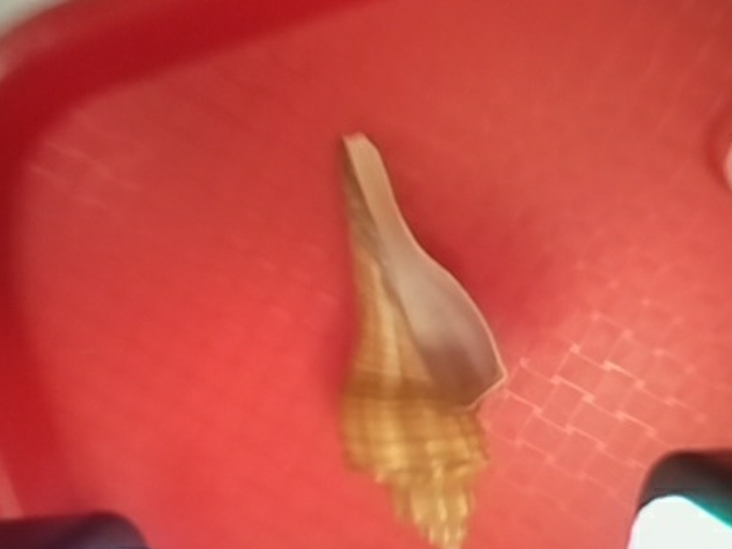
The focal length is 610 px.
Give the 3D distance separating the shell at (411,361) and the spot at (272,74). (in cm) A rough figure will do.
7 cm
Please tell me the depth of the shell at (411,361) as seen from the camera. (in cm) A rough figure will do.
11 cm
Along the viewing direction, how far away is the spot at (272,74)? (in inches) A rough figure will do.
5 in
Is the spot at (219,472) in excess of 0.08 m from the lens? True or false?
true
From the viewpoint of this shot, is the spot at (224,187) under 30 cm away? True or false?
true
